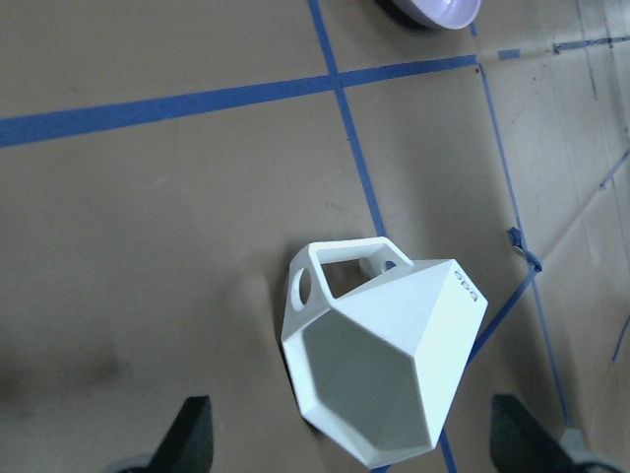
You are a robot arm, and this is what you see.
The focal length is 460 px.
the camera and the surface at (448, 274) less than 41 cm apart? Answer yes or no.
yes
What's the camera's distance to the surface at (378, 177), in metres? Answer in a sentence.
The surface at (378, 177) is at a depth of 0.313 m.
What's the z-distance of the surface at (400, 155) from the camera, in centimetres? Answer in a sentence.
Relative to the camera, the surface at (400, 155) sits at a depth of 33.6 cm.
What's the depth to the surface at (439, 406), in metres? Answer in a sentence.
The camera sees the surface at (439, 406) at a depth of 0.199 m.
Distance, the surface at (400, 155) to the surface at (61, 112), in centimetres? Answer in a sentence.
Between the surface at (400, 155) and the surface at (61, 112), the distance is 22.9 cm.
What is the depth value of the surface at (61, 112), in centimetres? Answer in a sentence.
The surface at (61, 112) has a depth from the camera of 17.0 cm.
